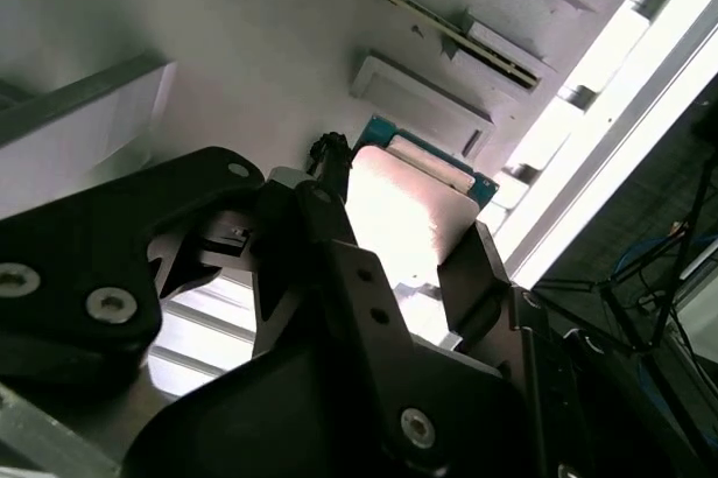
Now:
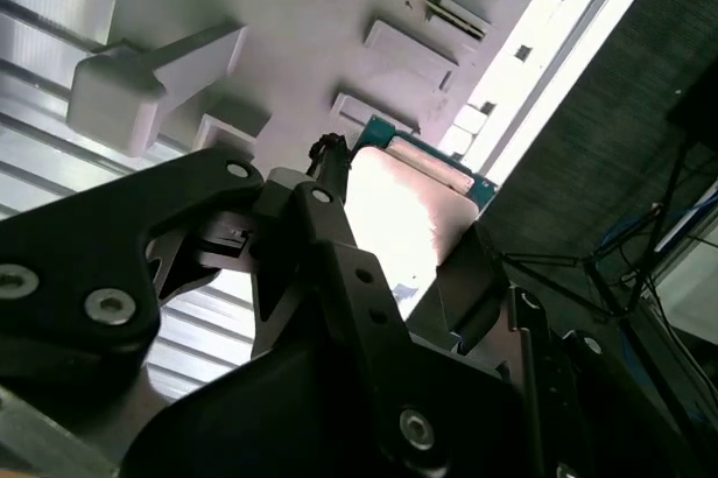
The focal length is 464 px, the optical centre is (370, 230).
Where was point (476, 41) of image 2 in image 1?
[523, 90]
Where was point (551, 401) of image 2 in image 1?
on the gripper
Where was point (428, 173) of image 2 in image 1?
moved
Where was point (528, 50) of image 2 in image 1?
[593, 96]
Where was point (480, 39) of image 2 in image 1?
[531, 86]
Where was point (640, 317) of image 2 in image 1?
[663, 350]
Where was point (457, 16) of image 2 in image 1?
[495, 53]
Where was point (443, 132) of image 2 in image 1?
hidden
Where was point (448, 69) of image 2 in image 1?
[476, 128]
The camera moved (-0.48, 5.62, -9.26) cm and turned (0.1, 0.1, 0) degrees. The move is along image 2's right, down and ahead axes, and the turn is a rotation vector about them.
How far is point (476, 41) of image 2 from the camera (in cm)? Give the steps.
Same point in image 1: (523, 90)
Lens distortion: small
Without the rotation = (523, 90) rotated by (-0.1, -0.1, 0) degrees = (522, 91)
Shift in y = 91 - 41 = 50 px
Pixels from centre = 91 - 230 = -139 px
Depth = (focal length * move down - pixels from centre * move ahead) / shift = (464 * 5.62 - (-139) * (-9.26)) / 50 = (2607.68 - 1287.14) / 50 = 1320.54 / 50 = 26.4 cm
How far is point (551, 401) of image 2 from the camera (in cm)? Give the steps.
Same point in image 1: it moves with the camera, so can't triangulate
Depth by eye ≈ 8.3 cm
